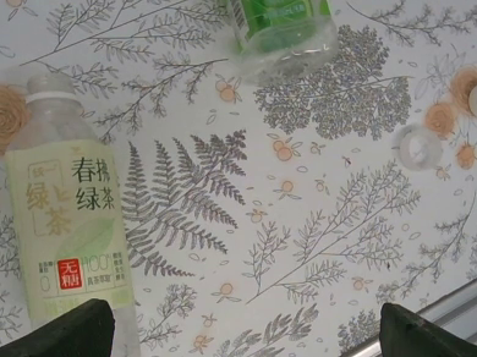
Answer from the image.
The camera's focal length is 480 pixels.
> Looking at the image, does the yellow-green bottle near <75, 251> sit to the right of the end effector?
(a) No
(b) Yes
a
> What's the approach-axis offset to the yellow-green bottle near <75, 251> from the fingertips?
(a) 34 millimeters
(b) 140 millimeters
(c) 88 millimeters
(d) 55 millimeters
c
